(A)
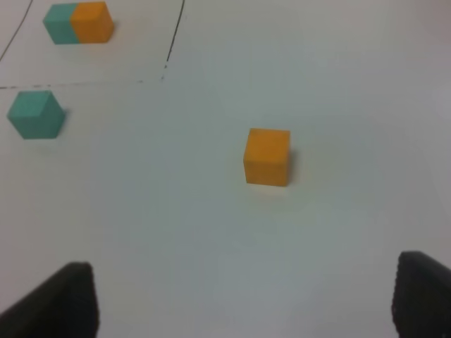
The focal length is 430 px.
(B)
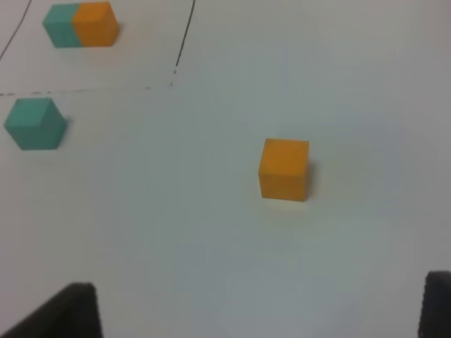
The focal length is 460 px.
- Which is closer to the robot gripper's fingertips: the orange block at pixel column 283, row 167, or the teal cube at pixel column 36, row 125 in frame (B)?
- The orange block.
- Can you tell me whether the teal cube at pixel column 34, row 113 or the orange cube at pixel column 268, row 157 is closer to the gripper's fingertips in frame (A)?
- The orange cube.
